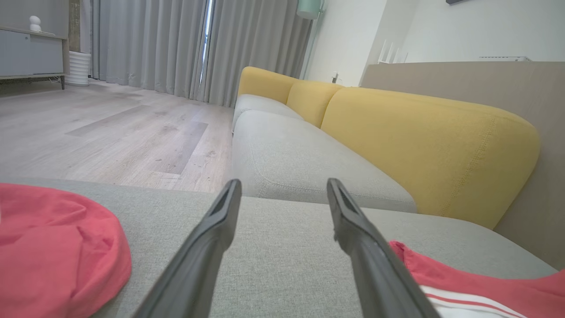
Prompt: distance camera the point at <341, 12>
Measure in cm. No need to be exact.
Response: 231

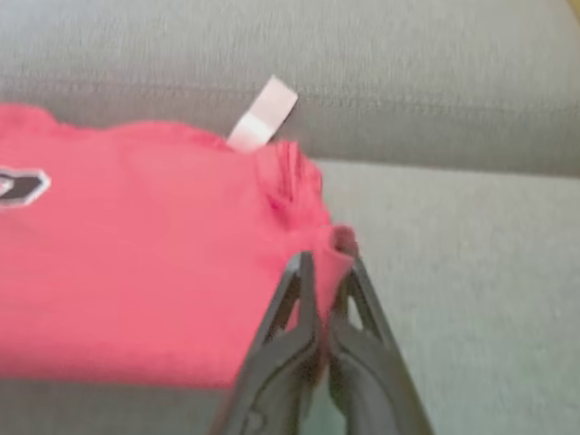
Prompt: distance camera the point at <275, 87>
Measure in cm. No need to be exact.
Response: 38

